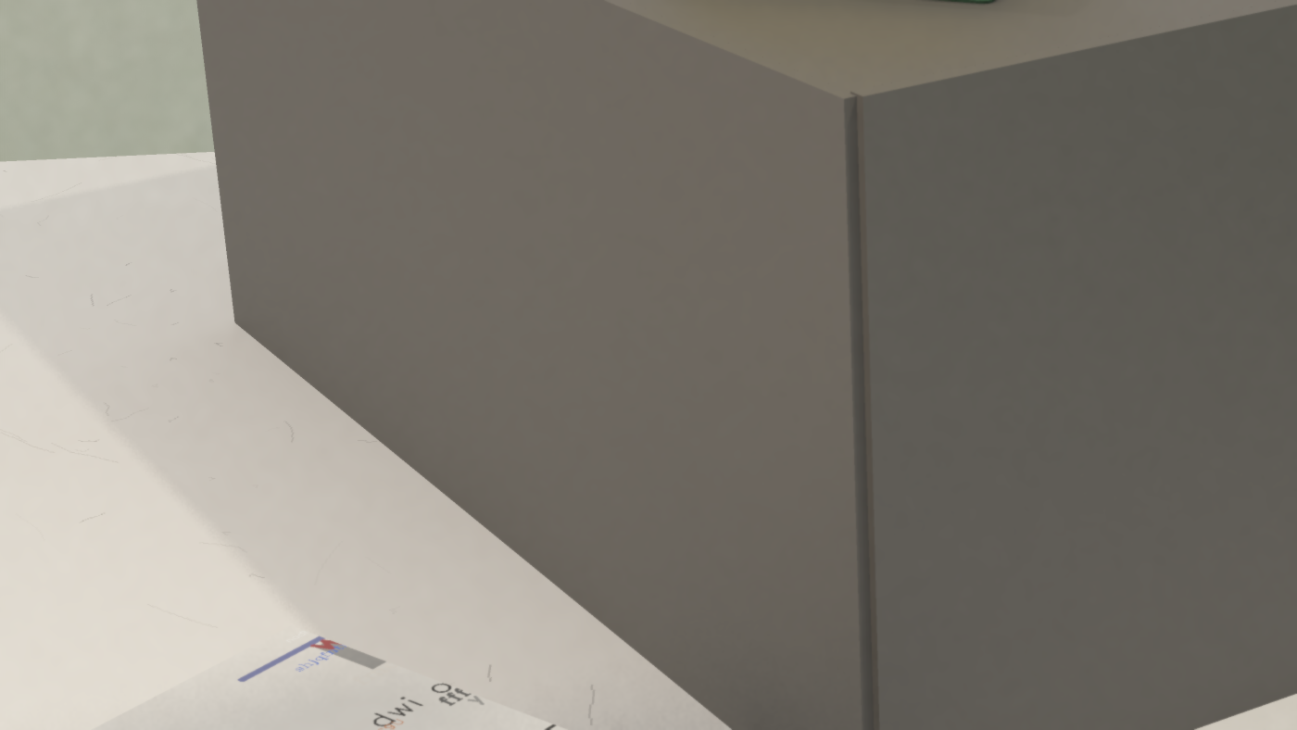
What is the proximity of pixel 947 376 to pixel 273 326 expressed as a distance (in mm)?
428

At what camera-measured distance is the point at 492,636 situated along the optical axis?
31.89 inches

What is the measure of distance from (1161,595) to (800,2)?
18.2cm

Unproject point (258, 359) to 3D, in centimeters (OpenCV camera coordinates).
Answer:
(-14.8, -0.2, 103.3)

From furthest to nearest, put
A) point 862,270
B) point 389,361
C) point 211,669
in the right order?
point 389,361 > point 211,669 > point 862,270

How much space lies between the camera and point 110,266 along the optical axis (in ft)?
3.750

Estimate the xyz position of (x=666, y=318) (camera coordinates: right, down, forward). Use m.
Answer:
(0.005, -0.013, 0.729)

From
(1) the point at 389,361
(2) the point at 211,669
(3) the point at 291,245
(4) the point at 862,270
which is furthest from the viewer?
(3) the point at 291,245

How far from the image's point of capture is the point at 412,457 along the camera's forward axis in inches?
36.49

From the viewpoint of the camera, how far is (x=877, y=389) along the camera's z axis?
2.130 feet

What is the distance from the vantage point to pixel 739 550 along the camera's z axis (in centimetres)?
72.1

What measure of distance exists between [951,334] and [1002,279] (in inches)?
0.73

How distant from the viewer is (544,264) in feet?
2.601

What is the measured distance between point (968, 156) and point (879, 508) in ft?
0.289

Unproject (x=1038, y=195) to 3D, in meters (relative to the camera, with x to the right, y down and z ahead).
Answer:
(0.094, -0.041, 0.655)

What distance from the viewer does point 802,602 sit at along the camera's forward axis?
2.284 ft

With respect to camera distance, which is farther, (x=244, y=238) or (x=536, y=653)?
(x=244, y=238)

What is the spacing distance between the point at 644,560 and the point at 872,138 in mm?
193

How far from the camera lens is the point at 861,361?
648 millimetres

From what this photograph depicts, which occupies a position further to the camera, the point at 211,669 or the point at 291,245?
the point at 291,245

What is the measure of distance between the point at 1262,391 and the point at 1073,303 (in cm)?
7.2

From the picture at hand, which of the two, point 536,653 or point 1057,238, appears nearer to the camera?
point 1057,238

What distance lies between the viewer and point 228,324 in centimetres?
107.0
